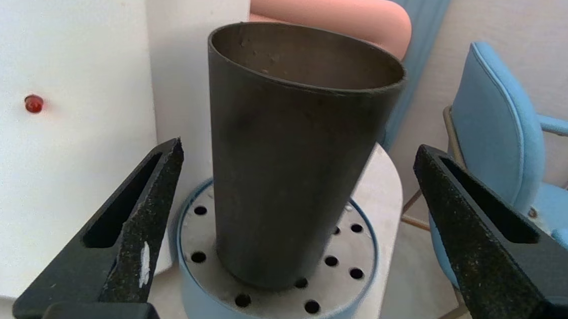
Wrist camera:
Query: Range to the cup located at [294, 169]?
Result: About 11.9 cm
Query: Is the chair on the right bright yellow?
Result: No, it's blue.
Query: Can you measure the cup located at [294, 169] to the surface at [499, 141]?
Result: About 60.0 cm
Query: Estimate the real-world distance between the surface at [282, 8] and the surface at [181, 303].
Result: About 98.9 cm
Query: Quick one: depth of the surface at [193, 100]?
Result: About 17.9 cm
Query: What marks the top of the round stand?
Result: Small dark round holes
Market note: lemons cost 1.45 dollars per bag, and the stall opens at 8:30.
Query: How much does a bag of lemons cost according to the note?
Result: A bag of lemons costs 1.45 dollars.
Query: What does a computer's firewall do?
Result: It monitors network traffic and blocks connections that its rules don't allow.
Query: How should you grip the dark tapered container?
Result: Close your fingers evenly around its sides and keep it upright as you lift.
